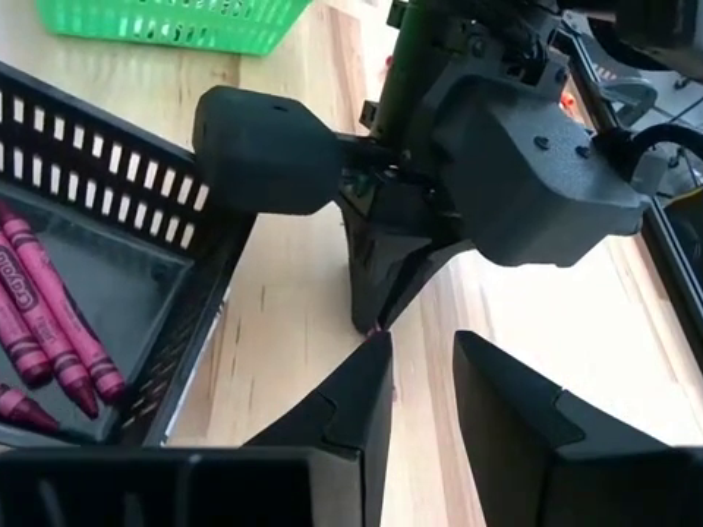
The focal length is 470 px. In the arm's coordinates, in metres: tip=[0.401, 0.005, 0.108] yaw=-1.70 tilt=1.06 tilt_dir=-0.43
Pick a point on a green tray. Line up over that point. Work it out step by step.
Green tray: pixel (240, 27)
Going straight down, the gripper lands at: (277, 459)
Gap right in the image ≈ -0.066 m
Gap up in the image ≈ 0.234 m
Image right, in the arm's axes = (cos(yaw), sin(yaw)) = (cos(-1.70), sin(-1.70)) = (-0.129, -0.992)
Image up, in the arm's axes = (-sin(yaw), cos(yaw)) = (0.992, -0.129)
Move = gap right × image right + gap up × image up = -0.066 × (-0.129, -0.992) + 0.234 × (0.992, -0.129) = (0.241, 0.035) m
Target = tip + move = (0.401, 0.005) + (0.241, 0.035) = (0.642, 0.040) m
Distance to move = √(0.241² + 0.035²) = 0.244 m
Lined up to begin with (within 0.02 m)? 0.244 ≥ 0.02, so no
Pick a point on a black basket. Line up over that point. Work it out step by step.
Black basket: pixel (19, 145)
Going straight down, the gripper lands at: (277, 459)
Gap right in the image ≈ -0.125 m
Gap up in the image ≈ 0.095 m
Image right, in the arm's axes = (cos(yaw), sin(yaw)) = (cos(-1.70), sin(-1.70)) = (-0.129, -0.992)
Image up, in the arm's axes = (-sin(yaw), cos(yaw)) = (0.992, -0.129)
Move = gap right × image right + gap up × image up = -0.125 × (-0.129, -0.992) + 0.095 × (0.992, -0.129) = (0.110, 0.112) m
Target = tip + move = (0.401, 0.005) + (0.110, 0.112) = (0.511, 0.117) m
Distance to move = √(0.110² + 0.112²) = 0.157 m
Lined up to begin with (within 0.02 m)? 0.157 ≥ 0.02, so no
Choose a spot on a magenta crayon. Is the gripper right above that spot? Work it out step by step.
Magenta crayon: pixel (35, 258)
Going straight down, the gripper lands at: (277, 459)
Gap right in the image ≈ -0.108 m
Gap up in the image ≈ 0.060 m
Image right, in the arm's axes = (cos(yaw), sin(yaw)) = (cos(-1.70), sin(-1.70)) = (-0.129, -0.992)
Image up, in the arm's axes = (-sin(yaw), cos(yaw)) = (0.992, -0.129)
Move = gap right × image right + gap up × image up = -0.108 × (-0.129, -0.992) + 0.060 × (0.992, -0.129) = (0.073, 0.099) m
Target = tip + move = (0.401, 0.005) + (0.073, 0.099) = (0.474, 0.104) m
Distance to move = √(0.073² + 0.099²) = 0.123 m
Lined up (within 0.02 m)? 0.123 ≥ 0.02, so no
